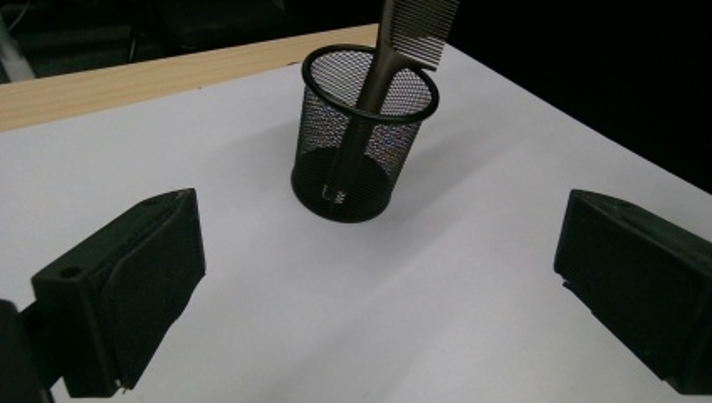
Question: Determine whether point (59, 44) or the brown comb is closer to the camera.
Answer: The brown comb

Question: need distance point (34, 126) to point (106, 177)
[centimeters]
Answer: 7.9 cm

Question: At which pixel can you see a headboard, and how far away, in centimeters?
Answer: No headboard in view

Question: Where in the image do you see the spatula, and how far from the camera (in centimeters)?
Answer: Not in this picture

